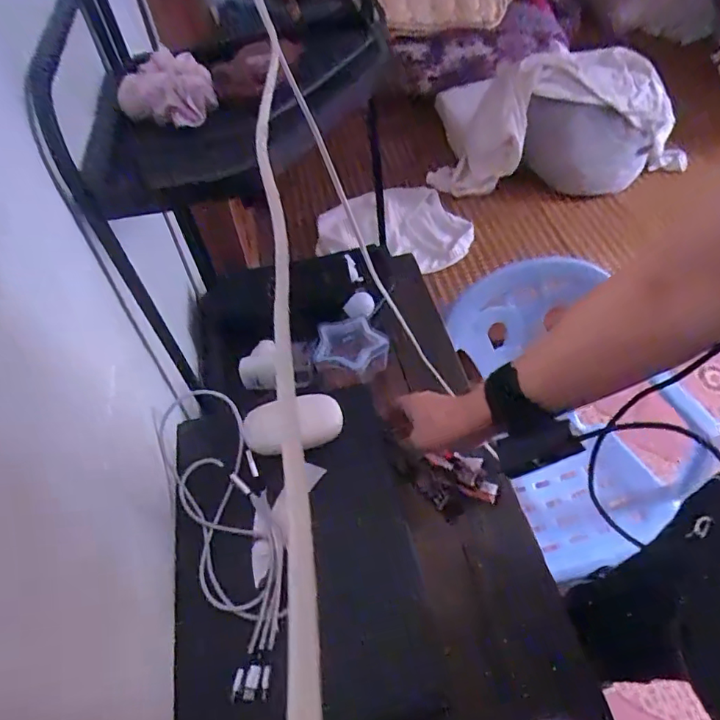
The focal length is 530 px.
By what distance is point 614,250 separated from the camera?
1.439 meters

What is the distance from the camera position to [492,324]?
2.950ft

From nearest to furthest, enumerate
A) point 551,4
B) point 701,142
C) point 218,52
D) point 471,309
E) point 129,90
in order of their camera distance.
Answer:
point 129,90 < point 218,52 < point 471,309 < point 701,142 < point 551,4

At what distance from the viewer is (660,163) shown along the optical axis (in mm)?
1380

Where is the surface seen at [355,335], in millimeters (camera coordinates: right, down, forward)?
(-5, -28, 598)

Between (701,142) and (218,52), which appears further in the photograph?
(701,142)

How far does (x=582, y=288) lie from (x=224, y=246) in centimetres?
59.1

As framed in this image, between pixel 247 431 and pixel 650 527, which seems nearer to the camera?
pixel 247 431

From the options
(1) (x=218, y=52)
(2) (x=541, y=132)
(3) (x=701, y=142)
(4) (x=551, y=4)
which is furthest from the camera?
(4) (x=551, y=4)

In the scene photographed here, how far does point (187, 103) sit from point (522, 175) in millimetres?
1013

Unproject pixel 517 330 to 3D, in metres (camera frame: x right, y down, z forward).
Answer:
(0.270, -0.050, 0.918)

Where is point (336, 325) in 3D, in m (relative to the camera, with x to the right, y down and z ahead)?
(-0.026, -0.039, 0.606)

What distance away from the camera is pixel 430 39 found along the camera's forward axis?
1.511 meters

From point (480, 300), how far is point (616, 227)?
0.756 meters

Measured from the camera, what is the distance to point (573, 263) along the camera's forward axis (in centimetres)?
87.7

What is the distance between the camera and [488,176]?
1.295m

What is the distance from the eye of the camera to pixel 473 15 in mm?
1601

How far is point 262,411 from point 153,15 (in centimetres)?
47.5

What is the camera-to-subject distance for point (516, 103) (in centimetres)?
119.9

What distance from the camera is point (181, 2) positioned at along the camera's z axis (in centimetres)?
55.0

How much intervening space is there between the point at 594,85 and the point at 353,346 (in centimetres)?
106.3

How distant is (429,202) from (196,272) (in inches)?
29.58

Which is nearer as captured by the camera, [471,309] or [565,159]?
[471,309]
